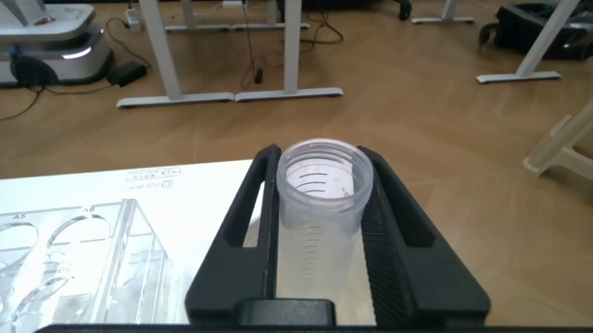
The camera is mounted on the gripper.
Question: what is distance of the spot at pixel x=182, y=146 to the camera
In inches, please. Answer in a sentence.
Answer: The camera sees the spot at pixel x=182, y=146 at a depth of 53.1 inches.

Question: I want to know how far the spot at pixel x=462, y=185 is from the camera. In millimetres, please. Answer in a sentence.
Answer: The spot at pixel x=462, y=185 has a depth from the camera of 1240 millimetres.

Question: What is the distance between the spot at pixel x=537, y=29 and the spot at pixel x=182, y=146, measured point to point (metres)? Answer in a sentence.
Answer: From the spot at pixel x=537, y=29 to the spot at pixel x=182, y=146 it is 2.284 metres.

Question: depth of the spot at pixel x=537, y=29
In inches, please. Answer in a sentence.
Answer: The z-distance from the camera to the spot at pixel x=537, y=29 is 75.1 inches.

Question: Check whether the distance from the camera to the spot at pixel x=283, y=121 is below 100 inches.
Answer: yes

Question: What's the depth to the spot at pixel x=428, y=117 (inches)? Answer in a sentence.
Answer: The distance between the lens and the spot at pixel x=428, y=117 is 61.7 inches.

